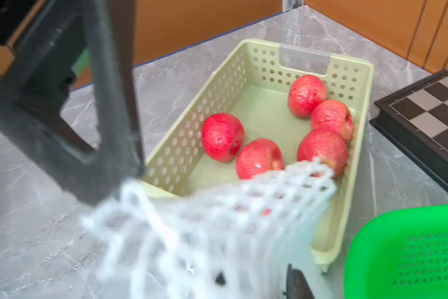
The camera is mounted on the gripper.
What's the grasp width for the red apple at [223, 133]? Reply in plain English.
roughly 5.9 cm
Which lies at the greater depth: the red apple at [223, 133] or the beige basket? Reply in plain English.
That's the beige basket.
how far apart the red apple at [223, 133] and the beige basket at [244, 90]
Reply in plain English.
The distance is about 14.7 cm.
